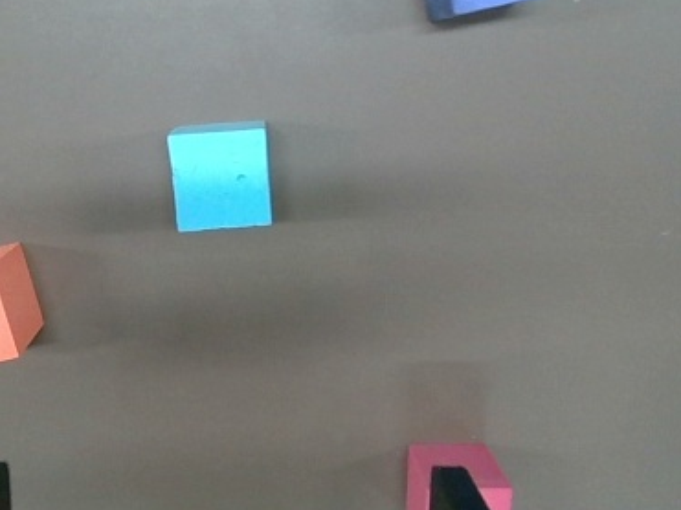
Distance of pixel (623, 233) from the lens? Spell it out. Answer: fifty-three centimetres
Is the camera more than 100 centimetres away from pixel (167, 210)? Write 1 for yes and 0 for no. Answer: 0
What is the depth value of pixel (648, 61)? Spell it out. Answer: fifty centimetres
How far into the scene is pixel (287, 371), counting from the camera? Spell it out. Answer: fifty-three centimetres
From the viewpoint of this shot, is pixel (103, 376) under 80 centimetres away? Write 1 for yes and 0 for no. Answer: 1
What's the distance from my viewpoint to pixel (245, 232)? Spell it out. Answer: forty-nine centimetres
